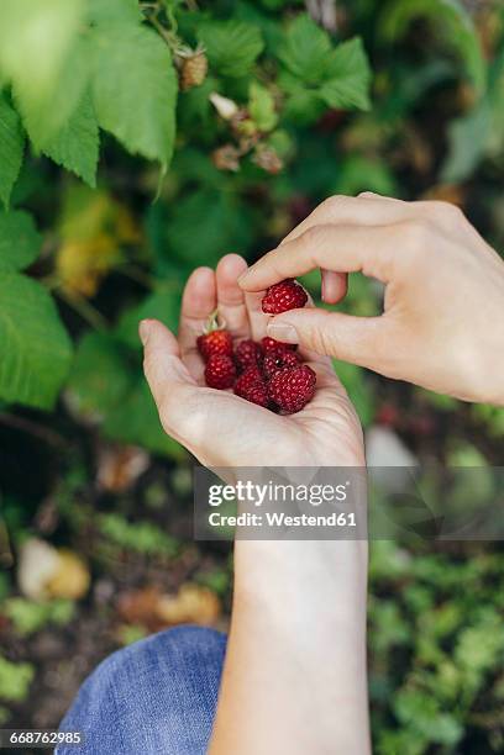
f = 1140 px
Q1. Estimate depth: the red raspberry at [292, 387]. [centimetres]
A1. 58.6 centimetres.

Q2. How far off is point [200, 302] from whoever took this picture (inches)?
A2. 25.0 inches.

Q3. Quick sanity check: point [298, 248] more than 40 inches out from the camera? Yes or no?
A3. No.

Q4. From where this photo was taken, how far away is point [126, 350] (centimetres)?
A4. 74.0 centimetres.

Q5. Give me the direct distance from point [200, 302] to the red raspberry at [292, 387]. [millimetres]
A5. 84 millimetres.

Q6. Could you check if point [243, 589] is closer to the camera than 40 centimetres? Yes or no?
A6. No.

